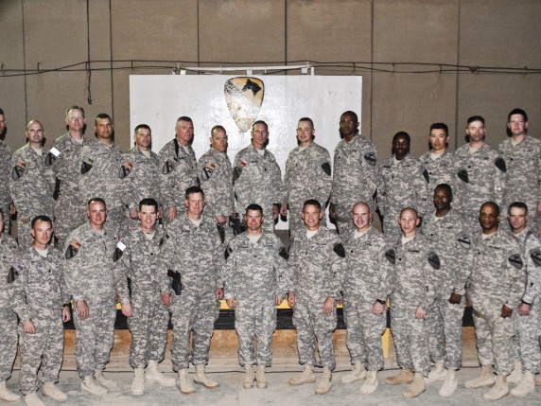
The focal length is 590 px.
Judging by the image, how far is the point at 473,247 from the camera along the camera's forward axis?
5.28m

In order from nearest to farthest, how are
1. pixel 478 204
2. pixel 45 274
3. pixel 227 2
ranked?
pixel 45 274, pixel 478 204, pixel 227 2

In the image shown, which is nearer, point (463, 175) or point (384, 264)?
point (384, 264)

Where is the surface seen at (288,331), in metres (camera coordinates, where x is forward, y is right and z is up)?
(5.93, 0.19, -1.30)

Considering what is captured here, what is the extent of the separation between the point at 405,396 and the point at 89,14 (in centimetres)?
637

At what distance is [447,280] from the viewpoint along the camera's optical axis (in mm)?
5238

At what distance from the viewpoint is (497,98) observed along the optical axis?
27.4 ft

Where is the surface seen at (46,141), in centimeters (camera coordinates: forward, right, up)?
(833, -318, 87)

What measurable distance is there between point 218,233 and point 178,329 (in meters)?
0.95

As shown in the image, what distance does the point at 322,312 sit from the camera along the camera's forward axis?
5169mm

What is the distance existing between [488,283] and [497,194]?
4.48 ft

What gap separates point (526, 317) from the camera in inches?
205

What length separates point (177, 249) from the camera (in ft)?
17.1

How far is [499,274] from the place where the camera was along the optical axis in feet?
16.7

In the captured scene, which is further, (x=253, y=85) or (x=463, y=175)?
(x=253, y=85)

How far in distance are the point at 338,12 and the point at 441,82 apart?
1.75 meters

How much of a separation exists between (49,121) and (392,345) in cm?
559

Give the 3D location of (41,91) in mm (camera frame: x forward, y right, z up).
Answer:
(8266, -3236, 1575)

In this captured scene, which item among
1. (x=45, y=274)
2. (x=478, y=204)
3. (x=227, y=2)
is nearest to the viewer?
(x=45, y=274)

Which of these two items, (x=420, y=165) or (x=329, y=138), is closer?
(x=420, y=165)

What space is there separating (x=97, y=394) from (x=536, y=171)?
4.95 m

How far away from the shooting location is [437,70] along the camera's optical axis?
826 centimetres

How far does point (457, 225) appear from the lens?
17.5ft
